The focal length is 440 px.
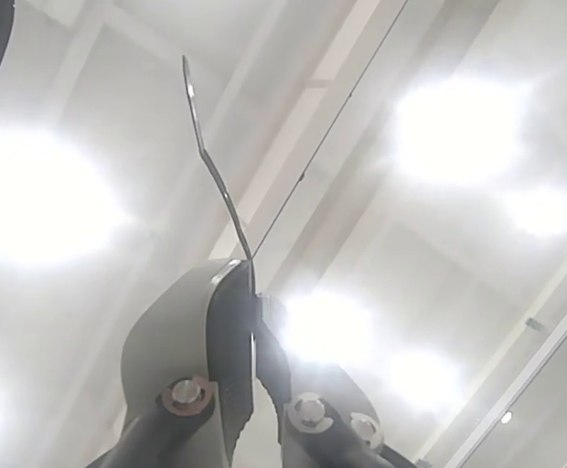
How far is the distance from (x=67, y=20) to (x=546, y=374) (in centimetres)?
507.3

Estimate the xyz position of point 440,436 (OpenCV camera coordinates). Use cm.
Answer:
(149.4, 190.0, 396.8)

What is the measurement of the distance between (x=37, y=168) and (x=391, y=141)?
337.1 cm

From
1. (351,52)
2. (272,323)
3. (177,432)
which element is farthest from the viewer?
(351,52)

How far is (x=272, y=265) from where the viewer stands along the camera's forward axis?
5.085 m

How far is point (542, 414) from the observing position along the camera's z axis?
164.31 inches

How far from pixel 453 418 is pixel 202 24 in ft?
14.099

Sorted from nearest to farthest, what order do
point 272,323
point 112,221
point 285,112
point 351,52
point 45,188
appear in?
point 272,323 → point 45,188 → point 112,221 → point 351,52 → point 285,112

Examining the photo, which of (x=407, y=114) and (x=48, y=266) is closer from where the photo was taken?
(x=48, y=266)

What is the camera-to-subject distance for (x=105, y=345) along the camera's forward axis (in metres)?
4.475

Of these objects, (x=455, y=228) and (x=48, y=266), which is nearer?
(x=48, y=266)

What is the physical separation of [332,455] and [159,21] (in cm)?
445.5

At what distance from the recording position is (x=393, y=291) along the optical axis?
436.0cm

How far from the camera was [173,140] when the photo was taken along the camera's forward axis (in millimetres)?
4317

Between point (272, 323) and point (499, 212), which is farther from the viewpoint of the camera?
point (499, 212)

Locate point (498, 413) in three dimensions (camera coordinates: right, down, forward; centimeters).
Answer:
(195.0, 160.5, 382.3)

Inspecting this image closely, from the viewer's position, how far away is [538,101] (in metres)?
4.393

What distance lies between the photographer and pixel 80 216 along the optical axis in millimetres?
3960

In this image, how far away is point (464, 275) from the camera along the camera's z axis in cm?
426.0

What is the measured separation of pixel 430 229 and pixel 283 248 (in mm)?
1597

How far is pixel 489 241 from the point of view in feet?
13.999

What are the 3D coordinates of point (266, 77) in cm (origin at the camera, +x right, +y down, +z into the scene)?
(-18.1, -160.7, 481.1)

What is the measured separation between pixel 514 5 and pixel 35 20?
4.378m
